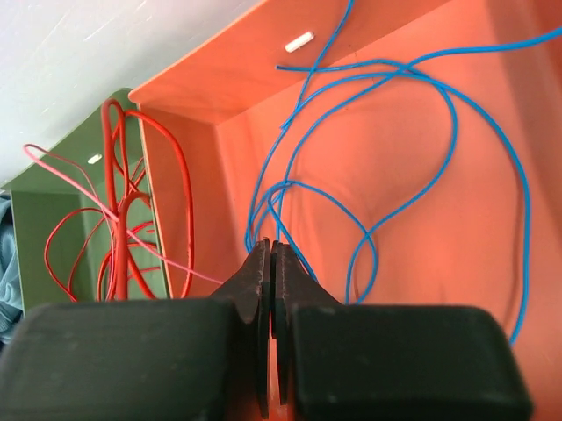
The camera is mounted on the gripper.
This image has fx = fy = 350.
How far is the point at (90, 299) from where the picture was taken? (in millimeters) 314 mm
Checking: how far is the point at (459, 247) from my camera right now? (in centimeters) 15.3 cm
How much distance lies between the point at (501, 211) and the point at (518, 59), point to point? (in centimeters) 6.3 cm
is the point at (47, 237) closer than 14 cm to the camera No
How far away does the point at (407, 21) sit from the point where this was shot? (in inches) 6.4 in
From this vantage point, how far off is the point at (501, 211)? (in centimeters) 14.4 cm
